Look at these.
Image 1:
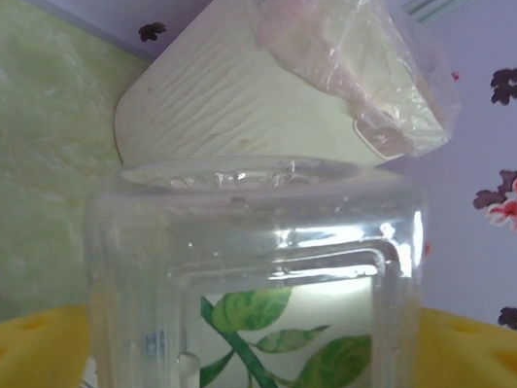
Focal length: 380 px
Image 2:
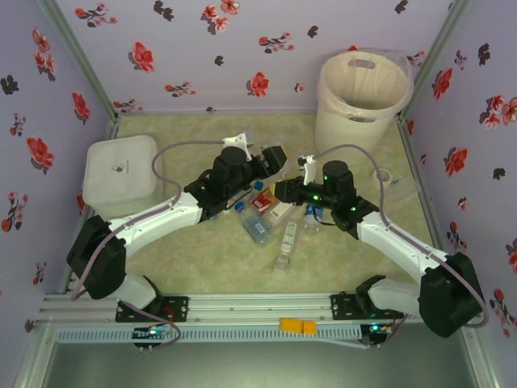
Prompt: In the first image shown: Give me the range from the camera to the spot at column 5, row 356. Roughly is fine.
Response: About 0.07 meters.

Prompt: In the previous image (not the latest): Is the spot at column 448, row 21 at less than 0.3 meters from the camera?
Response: Nope.

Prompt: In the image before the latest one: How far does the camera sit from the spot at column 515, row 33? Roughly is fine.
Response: 0.57 meters or so.

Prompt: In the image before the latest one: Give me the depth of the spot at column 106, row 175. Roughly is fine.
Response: The depth is 0.40 meters.

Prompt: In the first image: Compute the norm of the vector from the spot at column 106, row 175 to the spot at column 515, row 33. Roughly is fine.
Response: 0.61 meters

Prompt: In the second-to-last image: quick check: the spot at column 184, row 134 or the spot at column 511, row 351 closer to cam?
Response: The nearer one is the spot at column 511, row 351.

